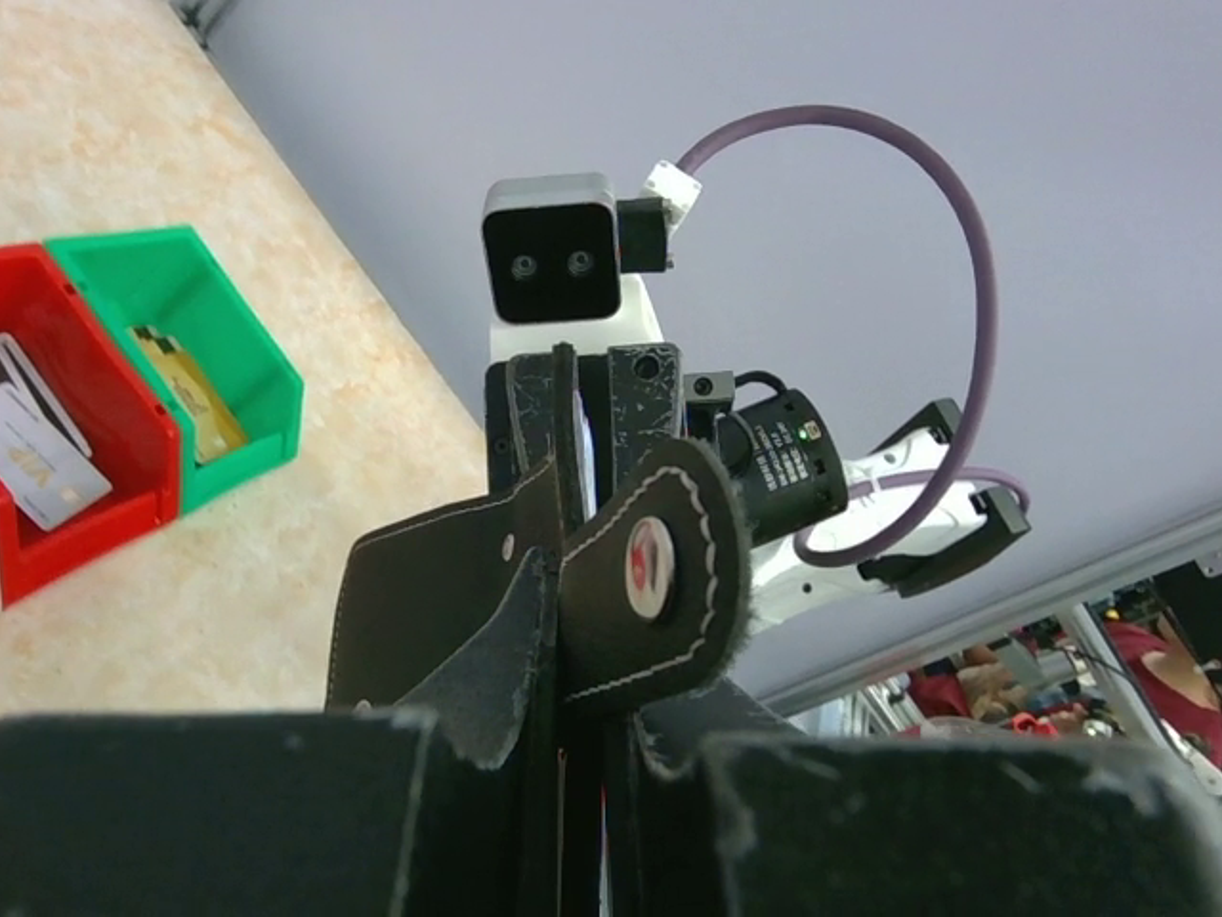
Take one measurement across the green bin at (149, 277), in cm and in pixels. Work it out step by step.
True span ≈ 18.3 cm
Opposite edges: (132, 232), (256, 475)
Apparent span = √((256 - 132)² + (475 - 232)²) = 273 px
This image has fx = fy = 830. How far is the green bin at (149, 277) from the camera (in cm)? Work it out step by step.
Distance = focal length · true span / apparent span = 830 · 18.3 / 273 = 55.6 cm
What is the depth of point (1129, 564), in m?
0.800
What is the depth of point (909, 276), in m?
0.784
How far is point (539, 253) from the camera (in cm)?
26.1
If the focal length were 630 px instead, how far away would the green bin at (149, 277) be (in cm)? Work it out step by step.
Distance = focal length · true span / apparent span = 630 · 18.3 / 273 = 42.2 cm
